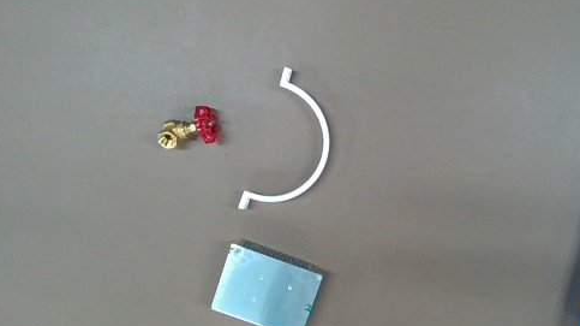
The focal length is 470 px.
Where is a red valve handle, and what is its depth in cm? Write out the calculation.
Location: (207, 125)
Opposite edges: (202, 106), (211, 142)
Span in the image = √((211 − 202)² + (142 − 106)²) = 37 px
True span ≈ 4.8 cm
Depth = focal length × true span / span in the image = 470 × 4.8 / 37 = 61.0 cm
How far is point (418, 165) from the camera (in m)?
0.641
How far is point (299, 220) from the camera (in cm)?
65.7
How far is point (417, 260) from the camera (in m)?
0.660
